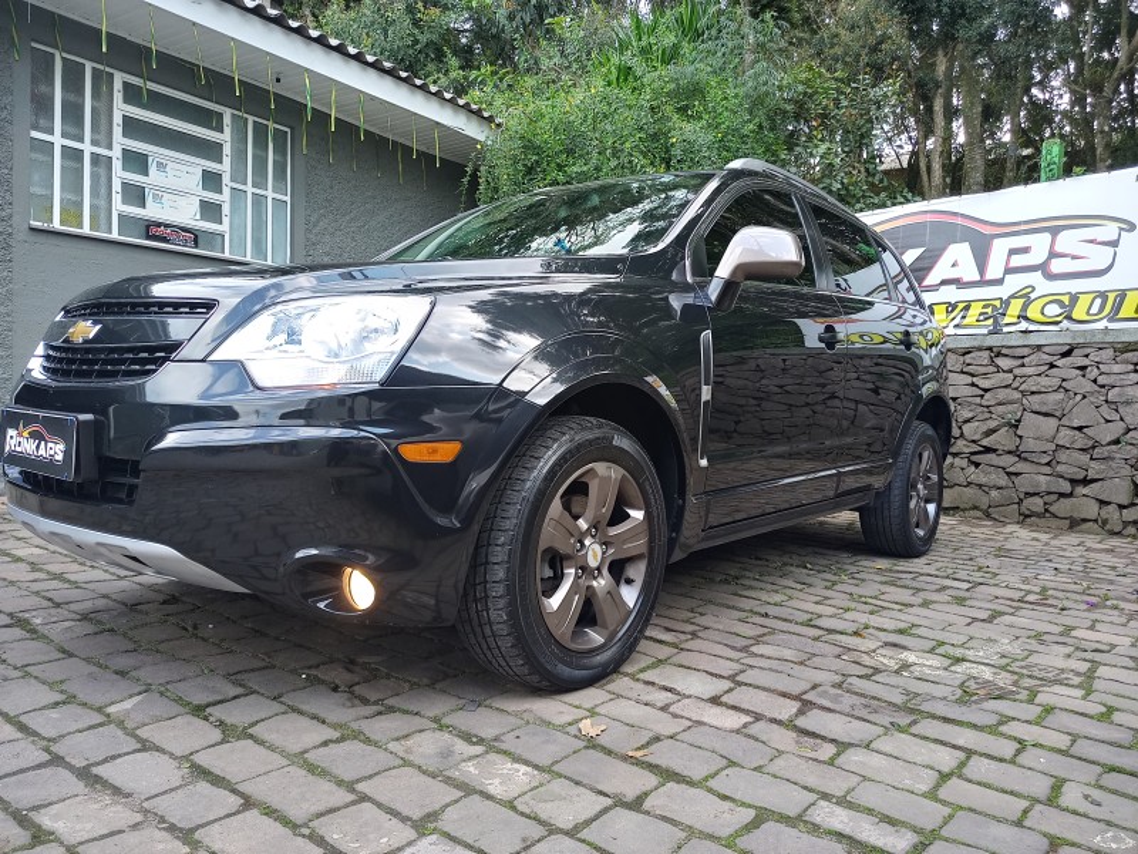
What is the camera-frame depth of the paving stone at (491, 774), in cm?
211.9
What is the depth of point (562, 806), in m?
1.999
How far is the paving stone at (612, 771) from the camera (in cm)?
214.6
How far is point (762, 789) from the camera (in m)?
2.092
